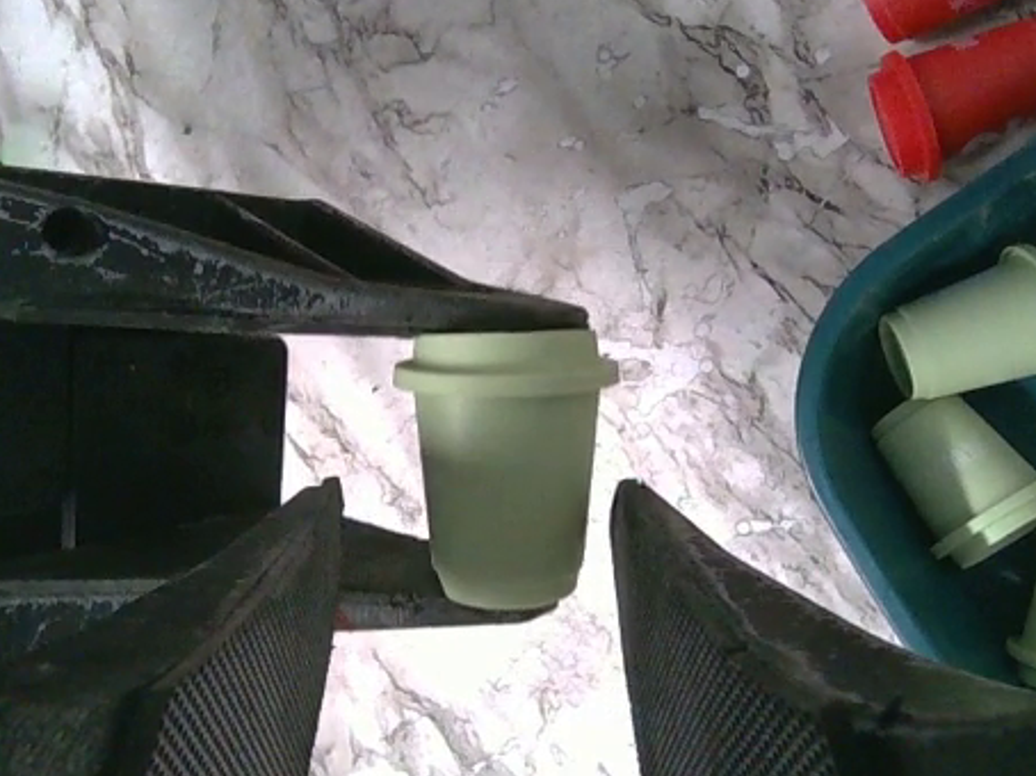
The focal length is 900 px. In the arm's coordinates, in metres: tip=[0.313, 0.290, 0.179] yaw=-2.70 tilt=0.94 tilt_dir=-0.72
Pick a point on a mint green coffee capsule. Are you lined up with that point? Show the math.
Mint green coffee capsule: at (505, 462)
Where the gripper would land, going straight down: (456, 510)
Error right in the picture: about 0.013 m
Error up in the picture: about 0.009 m
Picture right, in the arm's axes = (cos(yaw), sin(yaw)) = (cos(-2.70), sin(-2.70)) = (-0.904, -0.427)
Picture up, in the arm's axes = (-sin(yaw), cos(yaw)) = (0.427, -0.904)
Move = error right * picture right + error up * picture up = 0.013 * (-0.904, -0.427) + 0.009 * (0.427, -0.904) = (-0.008, -0.014) m
Goal = tip + move = (0.313, 0.290) + (-0.008, -0.014) = (0.305, 0.276) m
Length of the move = sqrt((-0.008)^2 + (-0.014)^2) = 0.016 m
Lined up (within 0.02 m)? 0.016 < 0.02, so yes
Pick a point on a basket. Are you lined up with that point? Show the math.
Basket: at (834, 421)
Where the gripper would land, going straight down: (456, 510)
Error right in the picture: about 0.043 m
Error up in the picture: about 0.009 m
Picture right, in the arm's axes = (cos(yaw), sin(yaw)) = (cos(-2.70), sin(-2.70)) = (-0.904, -0.427)
Picture up, in the arm's axes = (-sin(yaw), cos(yaw)) = (0.427, -0.904)
Move = error right * picture right + error up * picture up = 0.043 * (-0.904, -0.427) + 0.009 * (0.427, -0.904) = (-0.035, -0.026) m
Goal = tip + move = (0.313, 0.290) + (-0.035, -0.026) = (0.278, 0.264) m
Length of the move = sqrt((-0.035)^2 + (-0.026)^2) = 0.044 m
Lined up (within 0.02 m)? 0.044 >= 0.02, so no
